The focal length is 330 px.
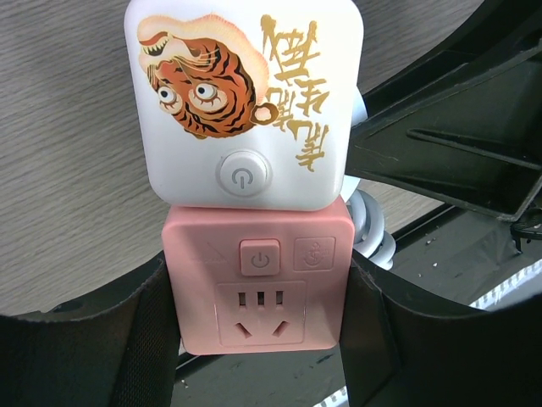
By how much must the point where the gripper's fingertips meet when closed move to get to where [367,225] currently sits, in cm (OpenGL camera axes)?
(5.3, 0.7, -2.5)

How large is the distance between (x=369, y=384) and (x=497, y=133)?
101mm

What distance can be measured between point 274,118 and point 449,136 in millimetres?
79

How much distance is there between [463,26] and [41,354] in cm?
18.9

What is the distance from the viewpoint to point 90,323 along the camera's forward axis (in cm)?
6.2

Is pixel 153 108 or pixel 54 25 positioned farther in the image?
pixel 54 25

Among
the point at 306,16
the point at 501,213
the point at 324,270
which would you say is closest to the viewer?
the point at 306,16

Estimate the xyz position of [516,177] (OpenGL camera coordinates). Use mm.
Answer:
(95, 11, -128)

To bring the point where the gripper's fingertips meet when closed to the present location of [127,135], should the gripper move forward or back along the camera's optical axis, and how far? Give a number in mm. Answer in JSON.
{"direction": "forward", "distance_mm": 35}

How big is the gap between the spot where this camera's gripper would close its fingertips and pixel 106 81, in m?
0.120

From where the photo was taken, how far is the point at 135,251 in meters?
0.206

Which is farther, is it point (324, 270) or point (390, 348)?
point (324, 270)

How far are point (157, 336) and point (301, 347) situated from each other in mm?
51

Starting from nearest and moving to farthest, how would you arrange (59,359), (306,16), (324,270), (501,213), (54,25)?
(59,359), (306,16), (324,270), (501,213), (54,25)

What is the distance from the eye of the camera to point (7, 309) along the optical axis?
19.2 cm

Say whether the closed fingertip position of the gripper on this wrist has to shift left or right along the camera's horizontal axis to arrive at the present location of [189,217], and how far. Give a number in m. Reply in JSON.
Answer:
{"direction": "left", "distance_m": 0.021}

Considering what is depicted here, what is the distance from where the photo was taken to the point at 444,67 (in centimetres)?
15.1

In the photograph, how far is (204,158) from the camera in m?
0.091

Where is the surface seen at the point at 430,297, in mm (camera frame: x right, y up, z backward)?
(41, -24, -85)

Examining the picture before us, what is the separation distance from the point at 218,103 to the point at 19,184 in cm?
15.0

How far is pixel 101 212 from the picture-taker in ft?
0.630

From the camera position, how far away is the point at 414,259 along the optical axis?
290 mm

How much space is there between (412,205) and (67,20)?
258mm

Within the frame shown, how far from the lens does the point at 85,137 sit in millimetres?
177

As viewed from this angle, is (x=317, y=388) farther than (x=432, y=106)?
Yes

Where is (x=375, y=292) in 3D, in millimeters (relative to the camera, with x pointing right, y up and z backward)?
(28, -23, -89)

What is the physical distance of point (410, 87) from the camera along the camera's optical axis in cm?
15.6
